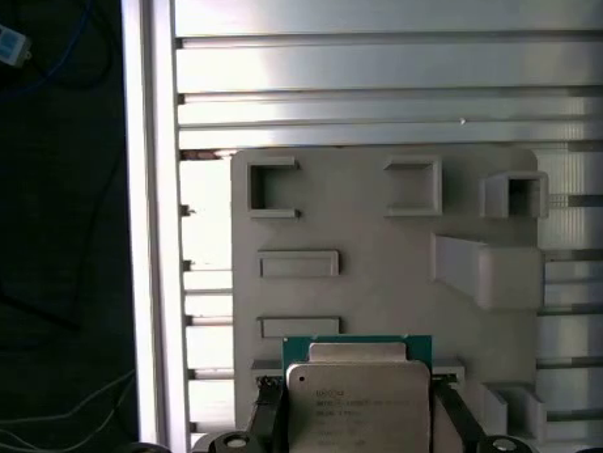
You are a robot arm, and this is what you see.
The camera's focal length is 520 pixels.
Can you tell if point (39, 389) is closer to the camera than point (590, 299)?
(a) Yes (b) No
b
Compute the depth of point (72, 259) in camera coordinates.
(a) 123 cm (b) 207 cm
a
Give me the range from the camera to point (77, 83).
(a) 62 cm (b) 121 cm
b
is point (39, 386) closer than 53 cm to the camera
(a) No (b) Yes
a
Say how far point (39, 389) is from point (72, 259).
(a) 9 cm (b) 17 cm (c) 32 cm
c
